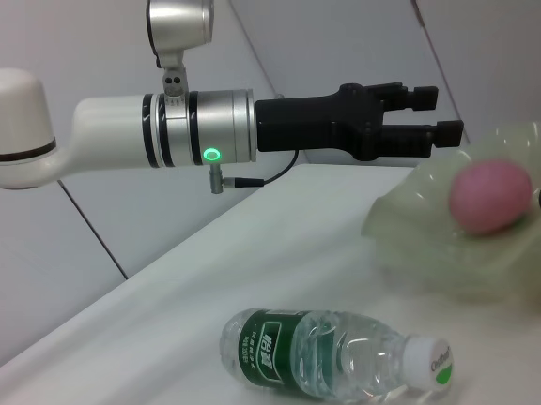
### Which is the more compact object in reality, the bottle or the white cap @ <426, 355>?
the white cap

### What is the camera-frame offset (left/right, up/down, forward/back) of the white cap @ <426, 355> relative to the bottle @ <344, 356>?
right: 43mm; up: 8mm; back: 33mm

